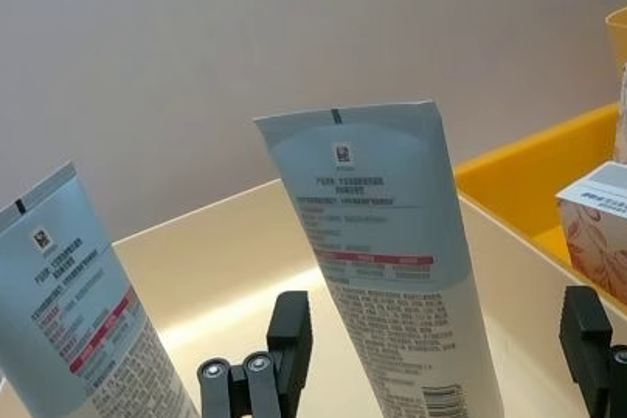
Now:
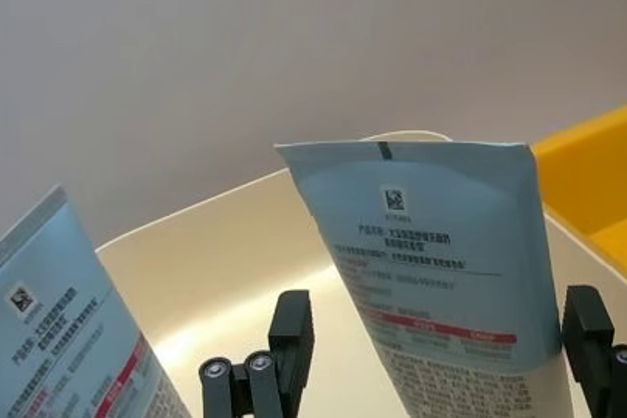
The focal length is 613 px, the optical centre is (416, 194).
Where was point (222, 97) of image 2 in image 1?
[203, 125]
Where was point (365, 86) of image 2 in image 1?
hidden
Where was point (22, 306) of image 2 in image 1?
[42, 244]
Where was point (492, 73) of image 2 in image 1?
[443, 107]
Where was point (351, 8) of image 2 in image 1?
[317, 49]
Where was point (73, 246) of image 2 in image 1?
[81, 208]
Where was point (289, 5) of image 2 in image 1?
[262, 46]
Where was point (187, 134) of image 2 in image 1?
[170, 157]
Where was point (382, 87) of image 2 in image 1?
hidden
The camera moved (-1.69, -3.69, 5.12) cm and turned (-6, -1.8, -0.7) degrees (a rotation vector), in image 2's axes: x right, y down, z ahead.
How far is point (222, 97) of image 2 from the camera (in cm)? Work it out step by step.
Same point in image 1: (203, 125)
Lens distortion: small
Without the rotation = (203, 125) rotated by (6, 1.8, 0.7) degrees = (222, 58)
Disparity in y = 58 - 97 = -39 px
Pixels from centre = 58 - 194 = -136 px
Depth = (focal length * move down - pixels from centre * move ahead) / disparity = (613 * (-3.69) - (-136) * 5.12) / (-39) = (-2261.97 - (-696.32)) / (-39) = -1565.65 / (-39) = 40.1 cm
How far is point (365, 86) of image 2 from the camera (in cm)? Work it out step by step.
Same point in image 1: hidden, so can't triangulate
Estimated depth ≈ 42.1 cm
